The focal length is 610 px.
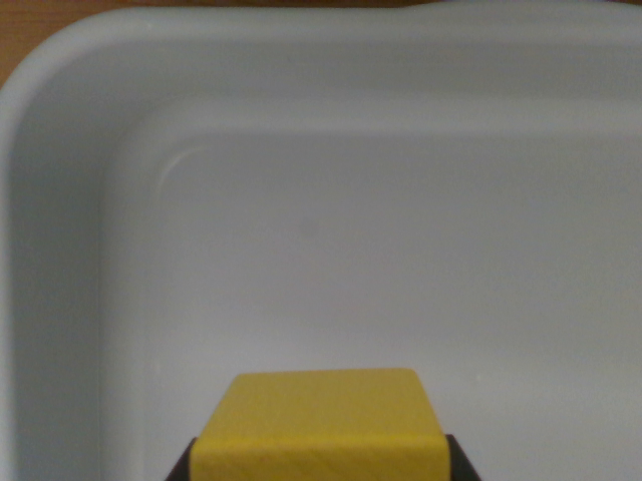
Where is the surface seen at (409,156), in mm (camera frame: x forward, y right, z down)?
(433, 60, -64)

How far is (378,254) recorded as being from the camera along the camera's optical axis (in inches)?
17.39

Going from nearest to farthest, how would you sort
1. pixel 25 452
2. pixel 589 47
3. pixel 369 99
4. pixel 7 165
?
pixel 589 47, pixel 7 165, pixel 25 452, pixel 369 99

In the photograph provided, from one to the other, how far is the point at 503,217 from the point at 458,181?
41mm

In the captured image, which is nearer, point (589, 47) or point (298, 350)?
point (589, 47)

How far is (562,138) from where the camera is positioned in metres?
0.43

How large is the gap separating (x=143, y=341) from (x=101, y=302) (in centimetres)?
4.2

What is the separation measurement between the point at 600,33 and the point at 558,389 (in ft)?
0.83

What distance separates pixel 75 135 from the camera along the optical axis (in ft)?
1.25

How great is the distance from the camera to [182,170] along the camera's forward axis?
441 millimetres

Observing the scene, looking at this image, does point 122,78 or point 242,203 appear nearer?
point 122,78

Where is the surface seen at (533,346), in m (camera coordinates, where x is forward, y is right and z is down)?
(0.444, 0.150, 0.072)

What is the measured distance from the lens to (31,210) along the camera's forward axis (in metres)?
0.36

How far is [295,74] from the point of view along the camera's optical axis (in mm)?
403

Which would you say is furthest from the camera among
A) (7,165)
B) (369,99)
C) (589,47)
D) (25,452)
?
(369,99)

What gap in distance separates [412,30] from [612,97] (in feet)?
0.62

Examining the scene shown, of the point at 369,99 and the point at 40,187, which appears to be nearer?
the point at 40,187

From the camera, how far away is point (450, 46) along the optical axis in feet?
1.05

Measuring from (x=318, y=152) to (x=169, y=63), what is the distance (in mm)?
121

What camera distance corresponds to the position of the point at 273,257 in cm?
44.5

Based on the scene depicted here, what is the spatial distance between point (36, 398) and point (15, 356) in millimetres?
37

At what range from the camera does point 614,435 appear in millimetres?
448

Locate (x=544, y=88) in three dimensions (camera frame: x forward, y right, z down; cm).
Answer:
(42.4, 15.0, -10.9)
